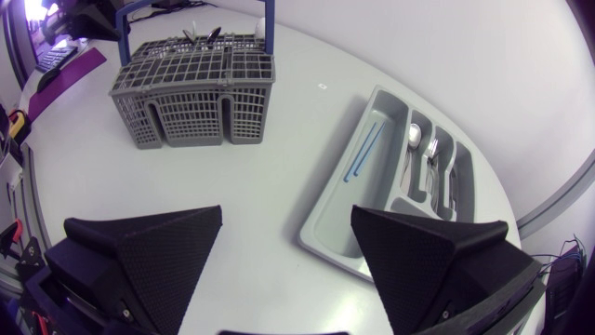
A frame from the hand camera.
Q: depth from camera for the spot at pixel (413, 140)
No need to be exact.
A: around 0.38 metres
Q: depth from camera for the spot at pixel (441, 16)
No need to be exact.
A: around 0.37 metres
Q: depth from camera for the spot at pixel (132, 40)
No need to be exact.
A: around 0.50 metres
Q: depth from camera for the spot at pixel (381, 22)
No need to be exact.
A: around 0.49 metres
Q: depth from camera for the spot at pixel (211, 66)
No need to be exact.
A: around 0.23 metres
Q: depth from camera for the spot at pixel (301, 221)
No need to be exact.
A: around 0.27 metres
